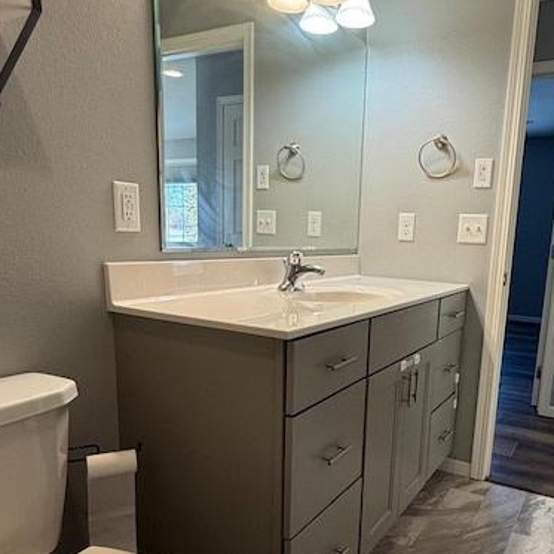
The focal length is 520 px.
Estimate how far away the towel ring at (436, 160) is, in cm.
211.9
